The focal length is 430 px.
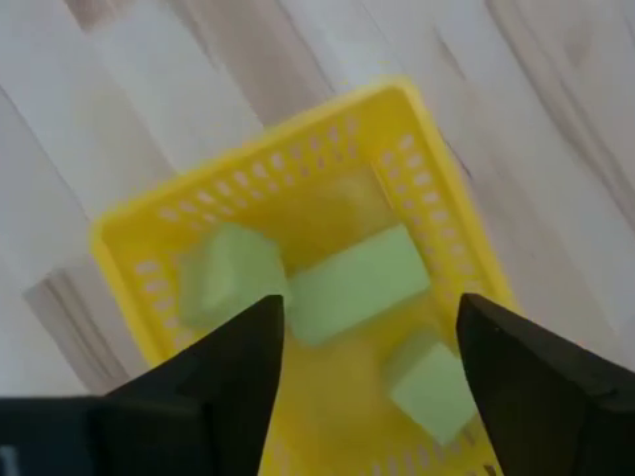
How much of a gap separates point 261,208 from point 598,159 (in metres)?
0.156

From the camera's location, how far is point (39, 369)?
197mm

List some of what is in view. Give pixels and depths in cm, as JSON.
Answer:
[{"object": "yellow bin", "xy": [136, 226], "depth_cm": 14.7}]

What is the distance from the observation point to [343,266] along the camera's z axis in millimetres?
168

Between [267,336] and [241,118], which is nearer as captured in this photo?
[267,336]

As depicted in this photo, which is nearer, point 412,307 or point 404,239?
point 404,239

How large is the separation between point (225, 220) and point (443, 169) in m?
0.089

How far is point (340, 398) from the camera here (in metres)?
0.197

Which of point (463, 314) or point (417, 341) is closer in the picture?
point (463, 314)

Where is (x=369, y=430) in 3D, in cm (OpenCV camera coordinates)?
(2.4, 8.8, 19.6)

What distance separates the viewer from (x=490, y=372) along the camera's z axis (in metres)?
0.087

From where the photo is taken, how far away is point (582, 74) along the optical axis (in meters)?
0.193

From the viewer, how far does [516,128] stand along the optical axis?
0.194 metres

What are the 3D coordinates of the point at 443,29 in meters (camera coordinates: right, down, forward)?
(0.057, -0.094, 0.192)

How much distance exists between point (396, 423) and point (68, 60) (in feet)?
0.714

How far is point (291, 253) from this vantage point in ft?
0.636

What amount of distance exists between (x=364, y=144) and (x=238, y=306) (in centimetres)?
8.0

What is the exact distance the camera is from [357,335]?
0.195 metres
